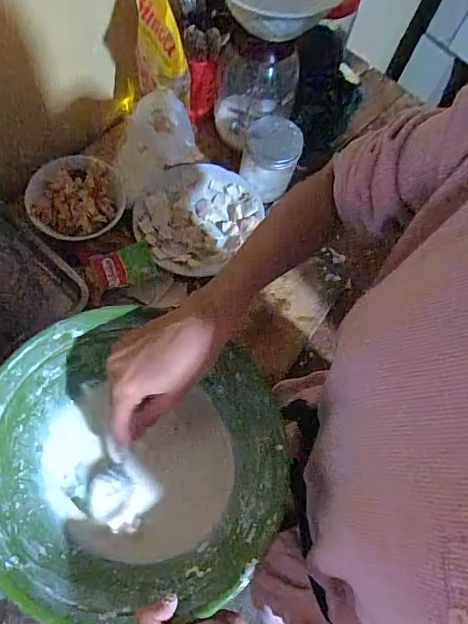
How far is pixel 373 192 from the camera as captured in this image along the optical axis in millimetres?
402

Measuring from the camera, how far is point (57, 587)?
290 millimetres

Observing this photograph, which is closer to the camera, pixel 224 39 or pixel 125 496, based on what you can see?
pixel 125 496

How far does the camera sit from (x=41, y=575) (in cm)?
29.2

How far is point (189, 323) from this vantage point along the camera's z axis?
0.322 meters

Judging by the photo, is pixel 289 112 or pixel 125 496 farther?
pixel 289 112

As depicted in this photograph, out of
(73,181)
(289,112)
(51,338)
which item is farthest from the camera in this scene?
(289,112)

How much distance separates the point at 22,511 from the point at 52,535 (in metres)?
0.034

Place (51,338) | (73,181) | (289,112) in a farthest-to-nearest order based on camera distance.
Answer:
(289,112), (73,181), (51,338)

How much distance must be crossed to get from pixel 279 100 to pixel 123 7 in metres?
0.280

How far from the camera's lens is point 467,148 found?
30.4 centimetres

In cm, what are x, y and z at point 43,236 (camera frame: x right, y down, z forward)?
(-30.1, -11.0, 67.4)

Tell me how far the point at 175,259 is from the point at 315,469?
452mm

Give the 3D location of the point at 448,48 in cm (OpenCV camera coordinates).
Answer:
(69.2, -85.6, 169.1)

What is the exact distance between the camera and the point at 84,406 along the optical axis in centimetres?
39.9

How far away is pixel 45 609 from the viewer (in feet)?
0.877

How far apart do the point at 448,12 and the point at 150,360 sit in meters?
1.805

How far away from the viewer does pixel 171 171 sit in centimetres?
77.4

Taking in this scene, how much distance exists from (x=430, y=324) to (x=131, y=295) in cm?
49.6

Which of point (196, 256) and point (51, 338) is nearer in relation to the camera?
point (51, 338)

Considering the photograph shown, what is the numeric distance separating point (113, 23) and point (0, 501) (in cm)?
74.2

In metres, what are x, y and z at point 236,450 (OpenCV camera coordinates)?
(-0.001, 0.127, 0.383)

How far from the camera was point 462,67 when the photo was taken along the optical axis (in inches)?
67.81
